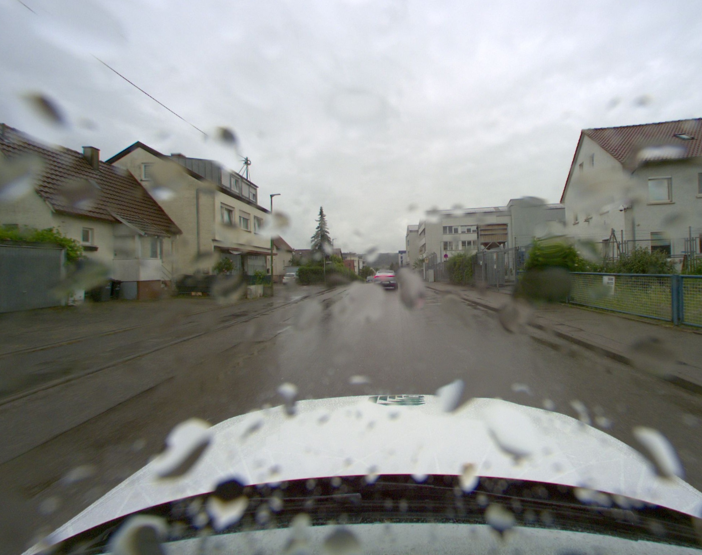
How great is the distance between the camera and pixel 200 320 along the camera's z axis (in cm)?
1201

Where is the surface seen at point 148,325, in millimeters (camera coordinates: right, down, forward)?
(-5759, 1336, 10888)

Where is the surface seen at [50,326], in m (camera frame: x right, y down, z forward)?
(-7.94, 1.26, 10.36)

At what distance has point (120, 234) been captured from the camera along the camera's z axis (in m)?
17.7

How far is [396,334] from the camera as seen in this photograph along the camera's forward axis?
7.85 metres

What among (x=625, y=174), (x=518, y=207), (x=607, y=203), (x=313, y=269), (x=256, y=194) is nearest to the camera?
(x=625, y=174)

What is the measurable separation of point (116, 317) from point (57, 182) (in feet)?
26.4

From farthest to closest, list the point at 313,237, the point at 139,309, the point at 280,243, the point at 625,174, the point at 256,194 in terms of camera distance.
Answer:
the point at 280,243
the point at 313,237
the point at 256,194
the point at 625,174
the point at 139,309

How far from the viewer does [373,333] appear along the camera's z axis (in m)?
8.07

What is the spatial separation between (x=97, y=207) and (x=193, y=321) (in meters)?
9.38

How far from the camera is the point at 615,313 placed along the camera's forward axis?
820 centimetres

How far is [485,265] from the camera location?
2025 cm

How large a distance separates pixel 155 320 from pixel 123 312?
235 centimetres

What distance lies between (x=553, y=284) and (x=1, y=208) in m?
21.2

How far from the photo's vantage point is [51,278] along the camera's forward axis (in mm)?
14249

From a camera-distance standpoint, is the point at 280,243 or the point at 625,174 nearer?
the point at 625,174

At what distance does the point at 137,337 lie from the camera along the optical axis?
30.5 ft

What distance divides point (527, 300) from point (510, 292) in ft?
6.04

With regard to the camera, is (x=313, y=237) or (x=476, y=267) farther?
(x=313, y=237)

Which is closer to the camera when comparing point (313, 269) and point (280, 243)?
point (313, 269)

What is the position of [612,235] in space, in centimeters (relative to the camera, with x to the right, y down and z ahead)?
(1644, -260, 1975)

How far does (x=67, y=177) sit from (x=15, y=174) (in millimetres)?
2051

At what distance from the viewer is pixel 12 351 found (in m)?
7.47
